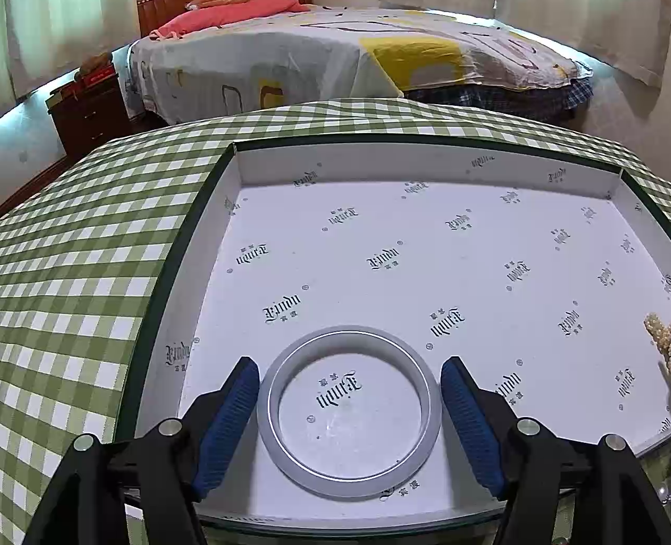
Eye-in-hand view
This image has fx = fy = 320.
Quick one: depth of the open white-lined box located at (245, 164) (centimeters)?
21.3 cm.

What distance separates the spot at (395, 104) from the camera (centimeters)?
36.2 cm.

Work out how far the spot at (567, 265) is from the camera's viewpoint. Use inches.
6.5 in.

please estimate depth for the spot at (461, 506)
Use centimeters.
8.8 cm.

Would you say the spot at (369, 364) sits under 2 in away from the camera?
No.

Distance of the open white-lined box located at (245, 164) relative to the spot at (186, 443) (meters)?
0.190 m.

